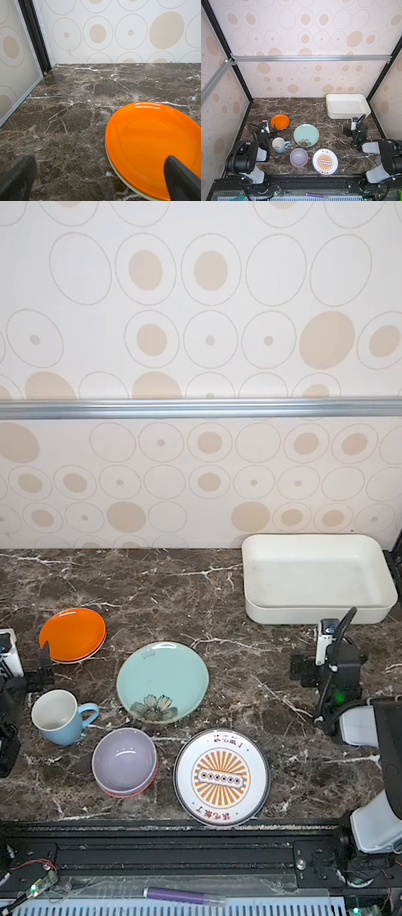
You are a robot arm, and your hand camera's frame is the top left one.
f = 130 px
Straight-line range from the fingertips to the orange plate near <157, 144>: 14.8 centimetres.
